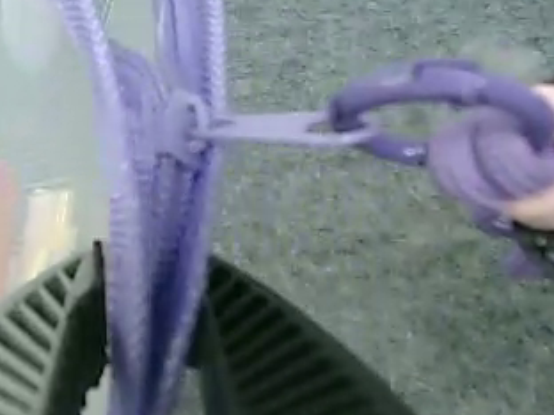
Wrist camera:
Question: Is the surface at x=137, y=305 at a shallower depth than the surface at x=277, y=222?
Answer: Yep

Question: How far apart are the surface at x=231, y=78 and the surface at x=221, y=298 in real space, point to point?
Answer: Approximately 0.320 m

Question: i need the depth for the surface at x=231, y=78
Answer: Approximately 0.424 m

